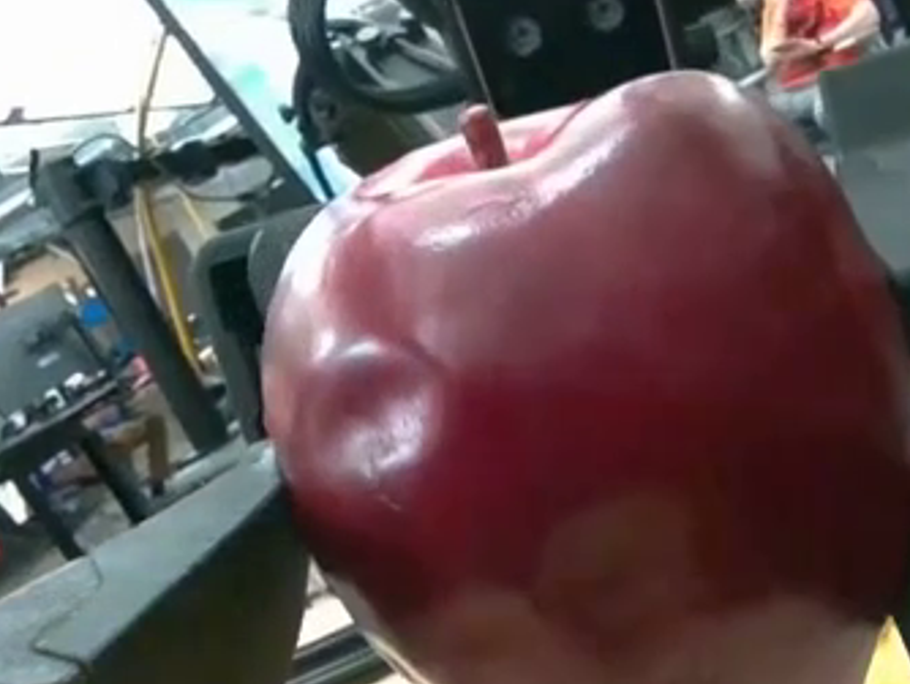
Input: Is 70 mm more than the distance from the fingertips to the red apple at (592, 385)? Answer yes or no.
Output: Yes
